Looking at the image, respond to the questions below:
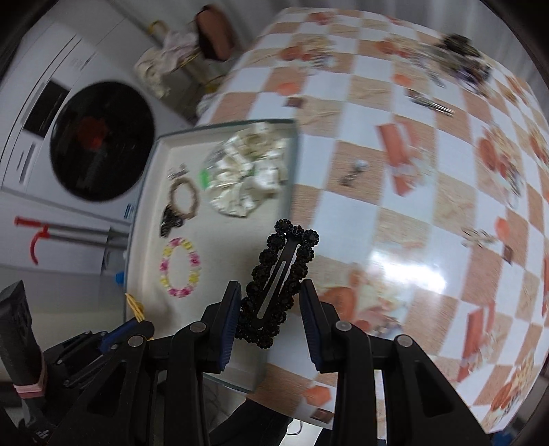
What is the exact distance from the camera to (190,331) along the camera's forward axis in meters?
0.07

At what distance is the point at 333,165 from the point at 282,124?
7.2 centimetres

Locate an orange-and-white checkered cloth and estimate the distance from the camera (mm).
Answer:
(411, 223), 182 mm

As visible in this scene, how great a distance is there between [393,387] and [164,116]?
1.09 metres

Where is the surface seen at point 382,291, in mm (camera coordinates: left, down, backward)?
(-112, 57, -182)

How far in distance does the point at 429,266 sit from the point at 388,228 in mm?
62

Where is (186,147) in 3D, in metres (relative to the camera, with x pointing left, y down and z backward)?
(0.125, -0.131, -0.281)

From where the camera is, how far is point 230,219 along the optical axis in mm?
237

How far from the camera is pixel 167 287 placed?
0.25 m

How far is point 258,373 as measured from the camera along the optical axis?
179mm

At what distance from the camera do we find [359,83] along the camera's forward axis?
22.0cm

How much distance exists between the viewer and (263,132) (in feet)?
0.57

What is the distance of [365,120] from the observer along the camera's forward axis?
0.21m

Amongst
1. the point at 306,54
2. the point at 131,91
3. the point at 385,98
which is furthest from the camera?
the point at 131,91

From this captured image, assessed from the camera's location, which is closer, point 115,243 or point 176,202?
point 176,202

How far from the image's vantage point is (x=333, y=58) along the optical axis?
23.9cm

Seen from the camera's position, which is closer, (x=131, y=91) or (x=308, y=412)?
(x=308, y=412)

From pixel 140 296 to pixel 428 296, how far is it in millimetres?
371

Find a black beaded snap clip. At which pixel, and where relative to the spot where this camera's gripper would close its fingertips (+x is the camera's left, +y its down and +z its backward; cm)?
(278, 270), offset (-0.4, -1.6, 1.3)
